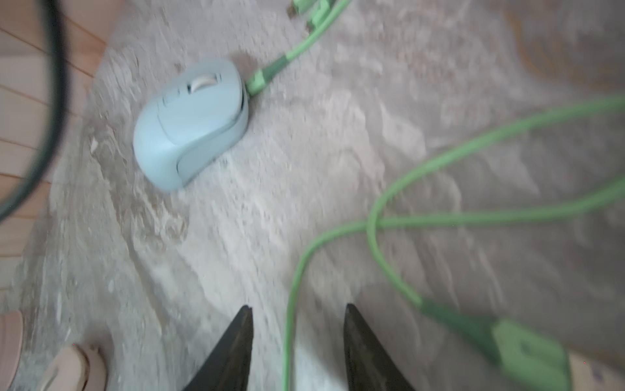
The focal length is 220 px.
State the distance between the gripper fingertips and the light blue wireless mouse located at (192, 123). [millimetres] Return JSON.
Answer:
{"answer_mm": 116}
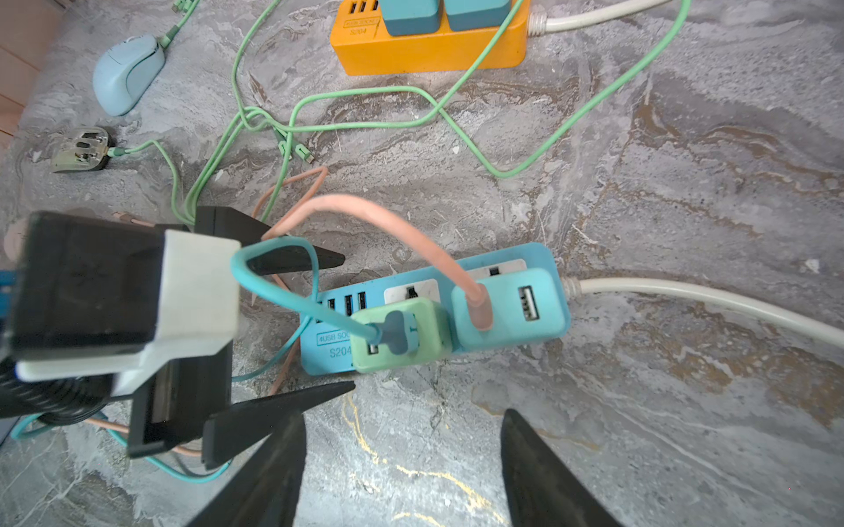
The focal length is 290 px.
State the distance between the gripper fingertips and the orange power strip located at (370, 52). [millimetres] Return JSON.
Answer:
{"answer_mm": 264}
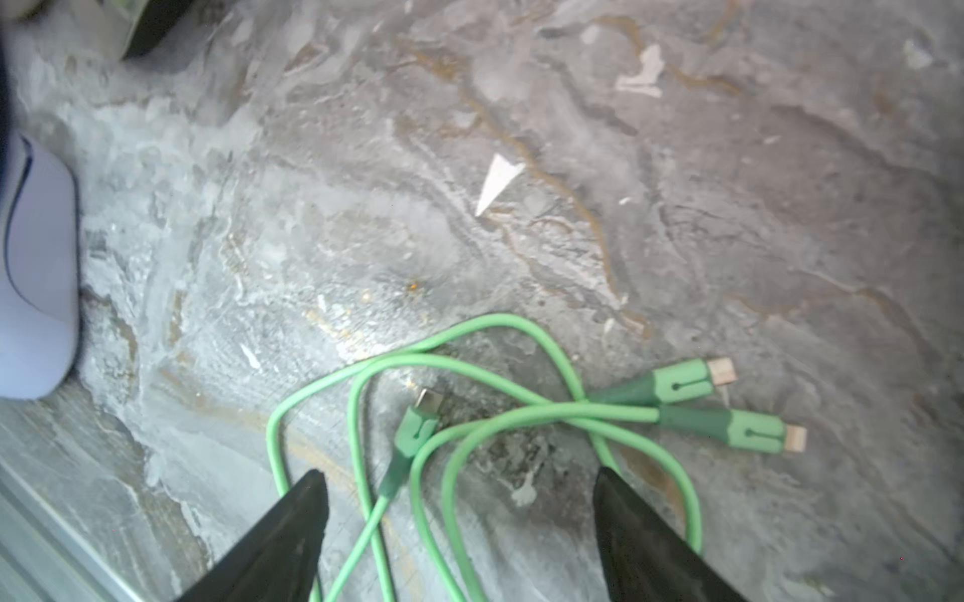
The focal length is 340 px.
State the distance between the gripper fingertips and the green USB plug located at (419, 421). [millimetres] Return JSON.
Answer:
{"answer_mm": 25}
